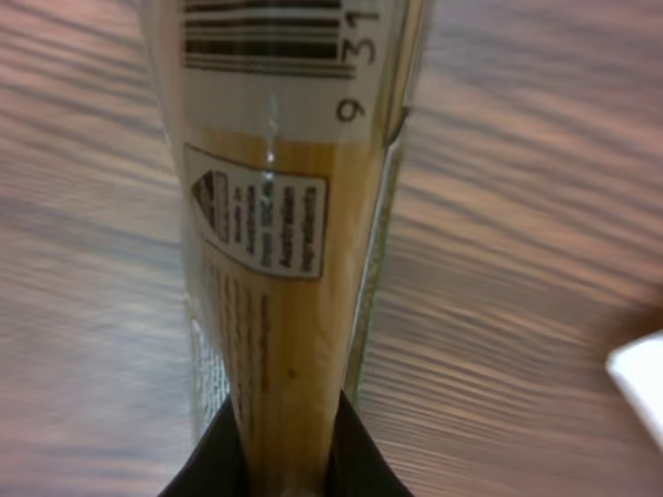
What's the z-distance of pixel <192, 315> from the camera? That's 14.8 centimetres.
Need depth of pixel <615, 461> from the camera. Maybe 18.4 centimetres.
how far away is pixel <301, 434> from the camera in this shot Somewhere near 6.6 centimetres.
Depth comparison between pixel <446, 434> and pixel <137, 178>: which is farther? Pixel <446, 434> is the more distant one.
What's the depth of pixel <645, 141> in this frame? Close to 13.7 centimetres.
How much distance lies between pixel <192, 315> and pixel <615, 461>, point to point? That's roughly 17.1 centimetres.
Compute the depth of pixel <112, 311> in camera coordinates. Its depth is about 14.6 centimetres.
